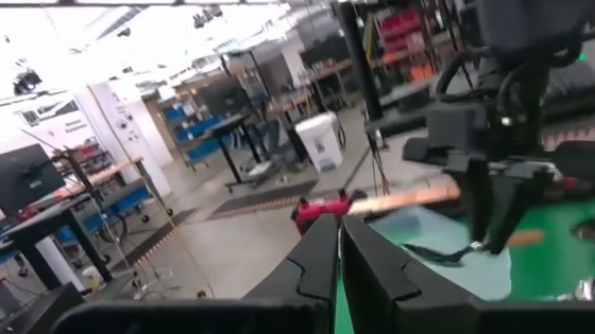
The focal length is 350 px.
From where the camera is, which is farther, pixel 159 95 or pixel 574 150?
pixel 159 95

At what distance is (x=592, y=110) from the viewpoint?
0.86 m

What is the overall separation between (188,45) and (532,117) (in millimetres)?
6058

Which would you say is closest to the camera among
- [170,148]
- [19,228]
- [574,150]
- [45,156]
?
[574,150]

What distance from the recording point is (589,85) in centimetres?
84.4

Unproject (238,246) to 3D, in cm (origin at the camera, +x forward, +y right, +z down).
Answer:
(327.2, -55.7, 75.5)

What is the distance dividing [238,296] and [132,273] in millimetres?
1473

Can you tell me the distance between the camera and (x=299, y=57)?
18.508ft

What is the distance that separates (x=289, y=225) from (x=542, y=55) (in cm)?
310.6

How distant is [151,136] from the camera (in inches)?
232.67

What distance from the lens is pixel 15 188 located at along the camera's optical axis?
2625mm

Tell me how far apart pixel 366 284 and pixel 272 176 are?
498.8cm

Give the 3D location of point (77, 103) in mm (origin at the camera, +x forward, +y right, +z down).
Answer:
(5241, -3323, -961)

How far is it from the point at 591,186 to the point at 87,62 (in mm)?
6141

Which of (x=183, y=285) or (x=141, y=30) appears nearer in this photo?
(x=183, y=285)

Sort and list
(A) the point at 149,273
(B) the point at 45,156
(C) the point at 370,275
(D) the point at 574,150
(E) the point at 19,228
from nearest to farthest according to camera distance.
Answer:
(C) the point at 370,275, (D) the point at 574,150, (E) the point at 19,228, (B) the point at 45,156, (A) the point at 149,273

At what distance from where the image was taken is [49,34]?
4.59m

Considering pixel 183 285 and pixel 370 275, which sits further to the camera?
pixel 183 285

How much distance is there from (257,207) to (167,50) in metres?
3.33

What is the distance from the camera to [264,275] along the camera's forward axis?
2.62m

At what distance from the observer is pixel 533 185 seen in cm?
27.0

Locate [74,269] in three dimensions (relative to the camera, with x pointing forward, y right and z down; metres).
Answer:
(3.347, -2.149, 0.996)

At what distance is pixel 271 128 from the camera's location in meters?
5.19
